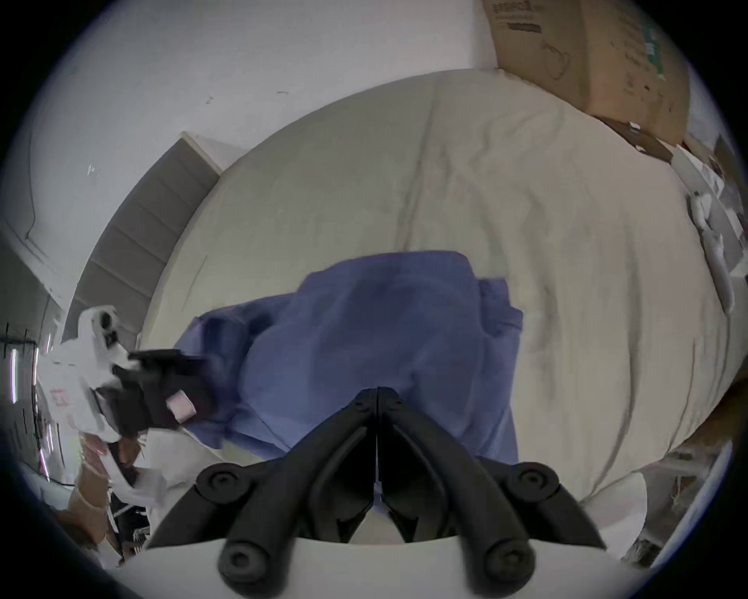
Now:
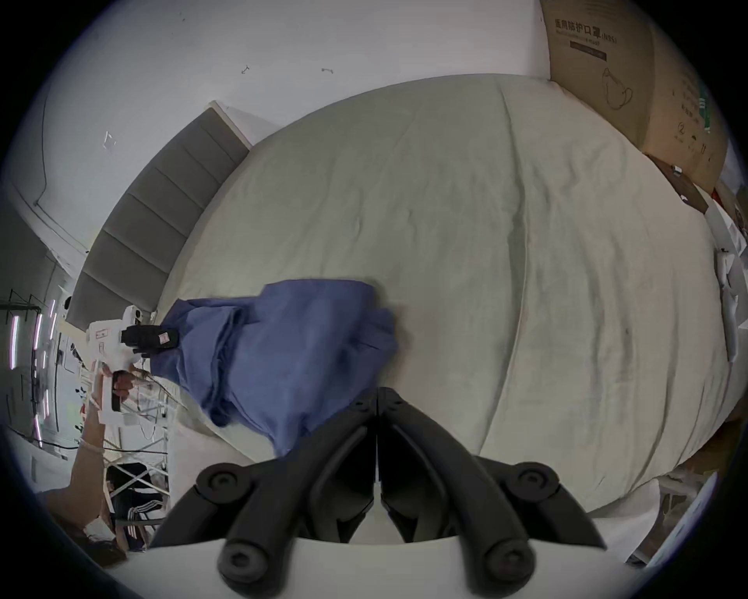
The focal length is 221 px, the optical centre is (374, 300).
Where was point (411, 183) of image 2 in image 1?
[326, 187]
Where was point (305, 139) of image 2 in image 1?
[261, 162]
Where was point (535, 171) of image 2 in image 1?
[443, 150]
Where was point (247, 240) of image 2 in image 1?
[207, 258]
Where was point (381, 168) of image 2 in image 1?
[307, 179]
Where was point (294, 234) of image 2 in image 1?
[237, 247]
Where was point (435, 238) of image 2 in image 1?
[332, 231]
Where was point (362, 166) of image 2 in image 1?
[294, 180]
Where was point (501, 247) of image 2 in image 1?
[388, 226]
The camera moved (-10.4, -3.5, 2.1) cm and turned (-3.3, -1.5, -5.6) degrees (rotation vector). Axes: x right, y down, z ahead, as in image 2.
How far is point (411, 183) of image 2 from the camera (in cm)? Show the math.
Match in image 1: (326, 187)
Lens distortion: too large to triangulate
Depth by eye ≈ 28.9 cm
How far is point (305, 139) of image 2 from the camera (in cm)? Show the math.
Match in image 1: (261, 162)
Lens distortion: too large to triangulate
Depth by eye ≈ 55.2 cm
